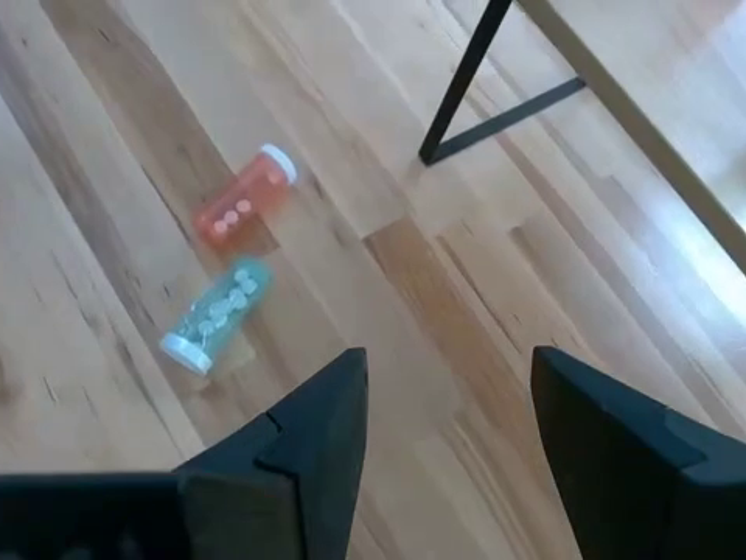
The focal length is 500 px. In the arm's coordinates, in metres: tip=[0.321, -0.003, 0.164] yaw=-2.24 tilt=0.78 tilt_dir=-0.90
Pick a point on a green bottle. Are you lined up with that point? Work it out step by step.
Green bottle: at (216, 316)
Going straight down, the gripper lands at: (357, 442)
Offset right in the picture ≈ -0.077 m
Offset up in the picture ≈ 0.059 m
Picture right, in the arm's axes = (cos(yaw), sin(yaw)) = (cos(-2.24), sin(-2.24)) = (-0.620, -0.784)
Picture up, in the arm's axes = (-sin(yaw), cos(yaw)) = (0.784, -0.620)
Move = offset right × picture right + offset up × picture up = -0.077 × (-0.620, -0.784) + 0.059 × (0.784, -0.620) = (0.094, 0.024) m
Target = tip + move = (0.321, -0.003) + (0.094, 0.024) = (0.415, 0.021) m
Distance to move = √(0.094² + 0.024²) = 0.097 m
Lined up (within 0.02 m)? 0.097 ≥ 0.02, so no
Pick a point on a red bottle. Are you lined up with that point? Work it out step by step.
Red bottle: at (247, 199)
Going straight down, the gripper lands at: (357, 442)
Offset right in the picture ≈ -0.072 m
Offset up in the picture ≈ 0.137 m
Picture right, in the arm's axes = (cos(yaw), sin(yaw)) = (cos(-2.24), sin(-2.24)) = (-0.620, -0.784)
Picture up, in the arm's axes = (-sin(yaw), cos(yaw)) = (0.784, -0.620)
Move = offset right × picture right + offset up × picture up = -0.072 × (-0.620, -0.784) + 0.137 × (0.784, -0.620) = (0.152, -0.028) m
Target = tip + move = (0.321, -0.003) + (0.152, -0.028) = (0.473, -0.031) m
Distance to move = √(0.152² + (-0.028)²) = 0.155 m
Lined up (within 0.02 m)? 0.155 ≥ 0.02, so no
